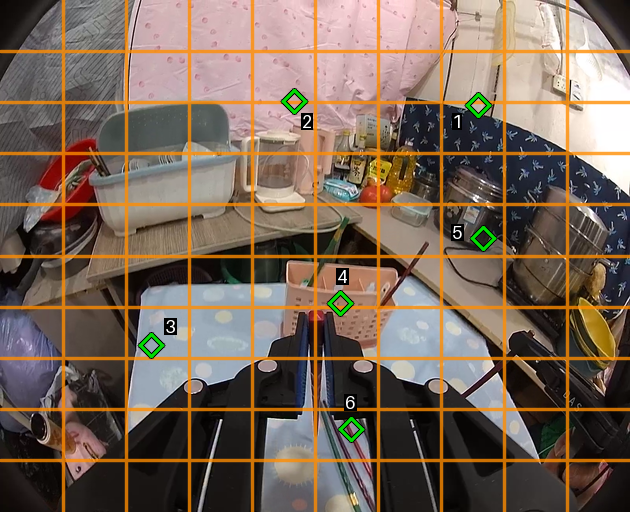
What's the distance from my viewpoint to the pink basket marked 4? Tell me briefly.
From the viewpoint of this photo, the pink basket marked 4 is 35.7 cm away.
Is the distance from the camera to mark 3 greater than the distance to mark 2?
Nope.
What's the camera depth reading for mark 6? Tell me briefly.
From where the picture was taken, mark 6 is about 29.5 cm away.
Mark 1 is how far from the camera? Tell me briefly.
Measured from the camera, mark 1 is 82.1 cm away.
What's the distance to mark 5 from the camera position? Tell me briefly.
The range from the camera to mark 5 is 75.5 cm.
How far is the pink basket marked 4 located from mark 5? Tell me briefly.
The distance separating the pink basket marked 4 and mark 5 is roughly 73.2 cm.
